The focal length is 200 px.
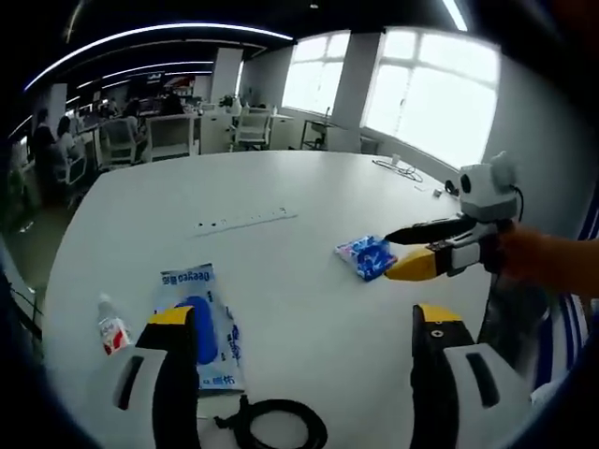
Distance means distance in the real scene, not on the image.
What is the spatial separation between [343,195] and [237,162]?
474mm

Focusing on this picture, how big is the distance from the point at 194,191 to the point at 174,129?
1298 mm

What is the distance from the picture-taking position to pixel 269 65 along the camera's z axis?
3.84 meters

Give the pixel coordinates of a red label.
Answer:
(111, 327)

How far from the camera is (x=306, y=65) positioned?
3.02 m

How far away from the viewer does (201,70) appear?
380.3cm

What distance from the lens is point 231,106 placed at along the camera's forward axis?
8.620ft

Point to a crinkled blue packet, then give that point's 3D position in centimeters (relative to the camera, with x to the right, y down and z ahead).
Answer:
[367, 257], at (13.7, 7.7, 41.5)

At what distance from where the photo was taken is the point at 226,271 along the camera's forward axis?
1.089 feet

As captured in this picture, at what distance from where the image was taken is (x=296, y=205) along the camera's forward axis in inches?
22.74

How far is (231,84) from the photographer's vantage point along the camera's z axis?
164.64 inches

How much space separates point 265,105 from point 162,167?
330.0 cm

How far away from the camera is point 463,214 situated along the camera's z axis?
7.57 inches

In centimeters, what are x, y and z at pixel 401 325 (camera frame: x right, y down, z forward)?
(17.9, 18.9, 29.6)

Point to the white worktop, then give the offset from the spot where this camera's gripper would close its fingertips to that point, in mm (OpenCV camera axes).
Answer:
(281,271), offset (-42, 42, 236)

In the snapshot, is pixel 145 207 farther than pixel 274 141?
No

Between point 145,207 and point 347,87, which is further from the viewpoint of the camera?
point 347,87

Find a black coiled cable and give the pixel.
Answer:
(276, 426)

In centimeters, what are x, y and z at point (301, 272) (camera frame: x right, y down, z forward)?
(-0.6, 9.6, 37.0)

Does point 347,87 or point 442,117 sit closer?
point 442,117

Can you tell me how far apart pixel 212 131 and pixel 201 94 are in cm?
322.4
